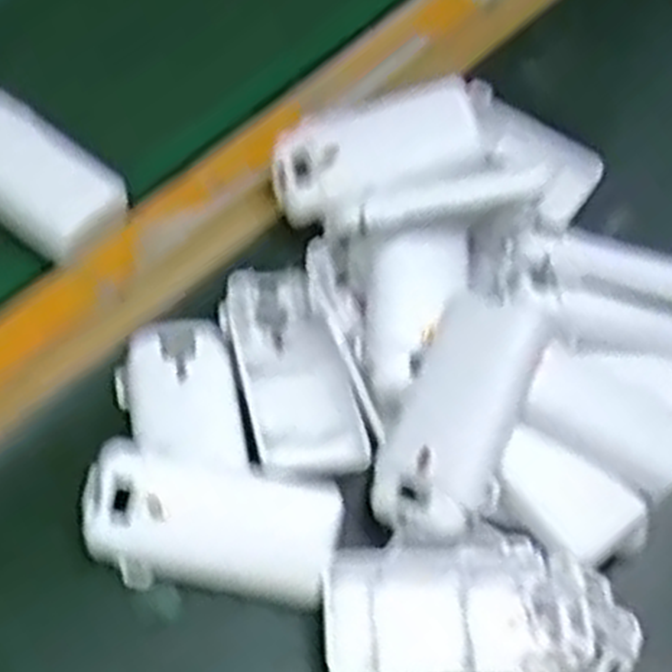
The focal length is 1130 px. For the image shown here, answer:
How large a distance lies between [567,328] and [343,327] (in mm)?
92

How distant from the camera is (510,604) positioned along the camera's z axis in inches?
16.53

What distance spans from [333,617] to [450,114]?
0.797ft

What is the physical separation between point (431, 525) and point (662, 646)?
10.3cm

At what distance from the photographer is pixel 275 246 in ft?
1.698

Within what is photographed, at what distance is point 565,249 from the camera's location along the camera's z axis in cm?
49.0

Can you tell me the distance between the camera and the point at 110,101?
2.083 feet

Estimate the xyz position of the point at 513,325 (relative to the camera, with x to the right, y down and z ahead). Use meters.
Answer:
(0.069, -0.004, 0.446)

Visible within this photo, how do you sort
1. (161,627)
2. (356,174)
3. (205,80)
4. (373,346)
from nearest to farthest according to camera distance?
(161,627), (373,346), (356,174), (205,80)

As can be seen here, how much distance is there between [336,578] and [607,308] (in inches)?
6.79

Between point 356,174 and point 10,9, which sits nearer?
point 356,174

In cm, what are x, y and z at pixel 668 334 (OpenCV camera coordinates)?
(14.5, 0.0, 49.9)

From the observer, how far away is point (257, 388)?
0.467 m

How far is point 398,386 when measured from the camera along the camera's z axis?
459 mm

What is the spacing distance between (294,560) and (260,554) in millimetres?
13

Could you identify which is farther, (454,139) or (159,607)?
(454,139)

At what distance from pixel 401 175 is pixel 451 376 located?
0.111 meters

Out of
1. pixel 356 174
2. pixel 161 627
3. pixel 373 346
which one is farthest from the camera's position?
pixel 356 174

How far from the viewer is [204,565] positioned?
41.6 cm

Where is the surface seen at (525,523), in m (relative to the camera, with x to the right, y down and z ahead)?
(0.073, 0.072, 0.436)

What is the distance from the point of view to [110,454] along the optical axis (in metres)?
0.427

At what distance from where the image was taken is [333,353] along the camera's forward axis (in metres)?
0.478

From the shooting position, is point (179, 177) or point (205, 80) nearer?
point (179, 177)
